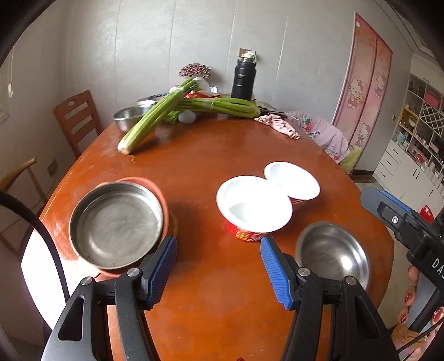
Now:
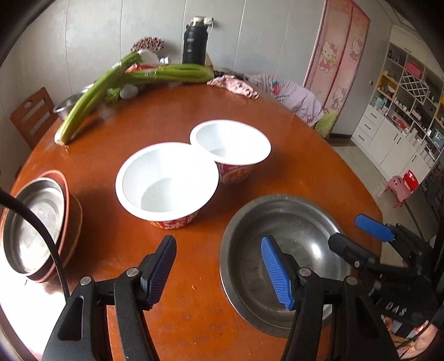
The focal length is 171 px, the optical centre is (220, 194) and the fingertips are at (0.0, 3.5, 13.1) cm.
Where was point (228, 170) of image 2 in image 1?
[292, 202]
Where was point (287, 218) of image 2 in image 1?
[327, 239]
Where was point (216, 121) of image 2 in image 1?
[279, 162]
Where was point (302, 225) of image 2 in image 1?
[337, 245]
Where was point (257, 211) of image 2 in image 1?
[310, 233]
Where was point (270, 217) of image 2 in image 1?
[317, 237]
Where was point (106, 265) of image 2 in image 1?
[197, 266]
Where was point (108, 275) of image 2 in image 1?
[197, 274]
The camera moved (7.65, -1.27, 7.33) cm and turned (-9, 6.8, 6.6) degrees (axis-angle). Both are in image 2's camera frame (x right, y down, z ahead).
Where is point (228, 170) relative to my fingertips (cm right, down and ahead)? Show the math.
Same point in image 1: (292, 202)
Lens distortion: too large to triangulate
Depth ≈ 20.7 cm
Right of the camera = (x − centre x) × depth / focal length = (228 − 220) × 20.7 / 171 = 1.0 cm
Down from the camera = (y − centre y) × depth / focal length = (170 − 194) × 20.7 / 171 = -2.9 cm
From the fingertips = (right, down, depth) − fingertips = (1.0, -2.9, 20.7) − (0.0, 3.5, 13.1) = (1.0, -6.4, 7.6) cm
Is that point where the fingertips would close? no
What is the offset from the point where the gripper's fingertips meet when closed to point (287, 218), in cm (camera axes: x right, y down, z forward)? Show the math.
Same point in image 1: (327, 239)
Lens distortion: too large to triangulate
Depth ≈ 18.3 cm
Right of the camera ≈ 7.6 cm
Down from the camera ≈ 2.7 cm
From the fingertips = (right, down, depth) − fingertips = (7.6, 2.7, 18.3) − (0.0, 3.5, 13.1) = (7.6, -0.8, 5.2) cm
Is that point where the fingertips would close? no
